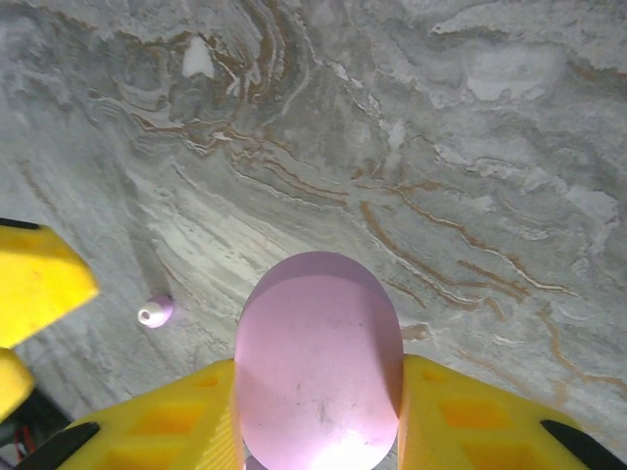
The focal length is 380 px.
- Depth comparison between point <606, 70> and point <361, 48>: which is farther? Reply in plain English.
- Of point <606, 70> and point <361, 48>, the one with the larger depth is point <361, 48>.
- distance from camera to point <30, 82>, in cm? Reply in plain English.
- Point <30, 82> has a depth from the camera of 27.0 centimeters.
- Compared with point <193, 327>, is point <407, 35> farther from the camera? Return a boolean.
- false
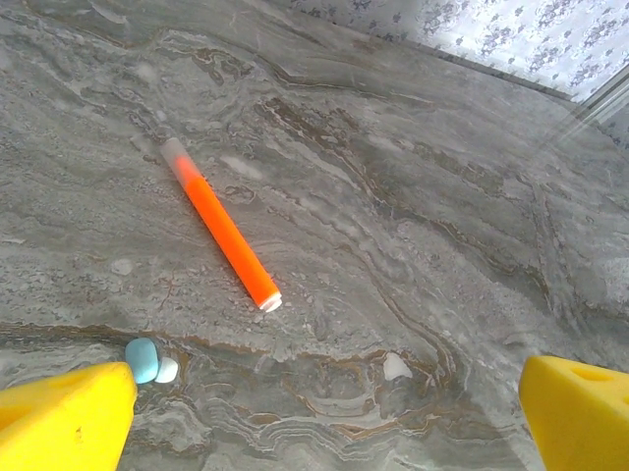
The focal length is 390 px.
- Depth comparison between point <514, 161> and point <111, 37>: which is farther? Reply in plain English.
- Of point <514, 161> and point <111, 37>, the one with the larger depth is point <514, 161>.
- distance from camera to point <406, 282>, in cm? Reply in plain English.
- Point <406, 282> has a depth from the camera of 29.7 centimeters.
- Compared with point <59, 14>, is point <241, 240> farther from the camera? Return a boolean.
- false
